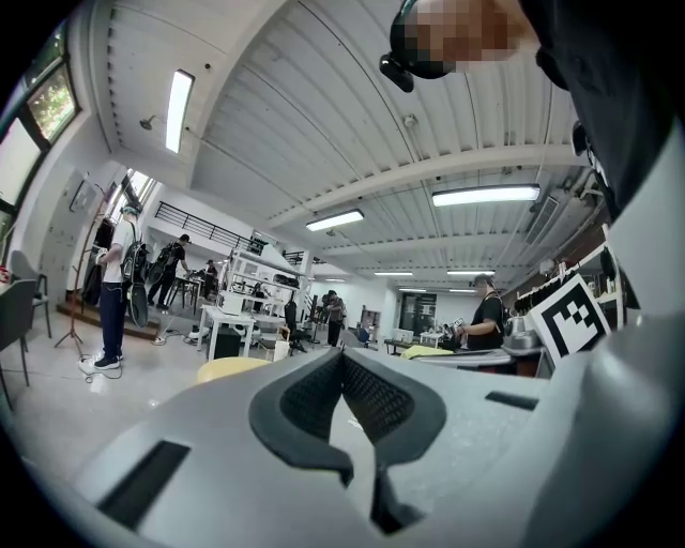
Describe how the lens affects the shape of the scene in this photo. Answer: The wide fisheye lens makes straight lines look curved and leaves dark, rounded corners.
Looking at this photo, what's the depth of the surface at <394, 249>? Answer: Close to 3.81 metres.
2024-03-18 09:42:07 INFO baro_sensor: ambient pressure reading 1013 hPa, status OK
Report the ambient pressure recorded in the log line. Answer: 1013 hPa
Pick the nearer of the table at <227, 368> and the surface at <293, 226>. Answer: the table at <227, 368>
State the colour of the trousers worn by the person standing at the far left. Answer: The trousers are dark navy blue.
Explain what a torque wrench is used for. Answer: A torque wrench is used to tighten bolts or nuts to a specific torque.
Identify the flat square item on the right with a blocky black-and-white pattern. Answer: It is a fiducial marker, the kind of printed tag that cameras use for tracking.
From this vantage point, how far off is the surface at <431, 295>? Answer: It's roughly 6.02 metres from the lens.
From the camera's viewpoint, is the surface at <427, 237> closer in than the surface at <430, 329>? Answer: yes
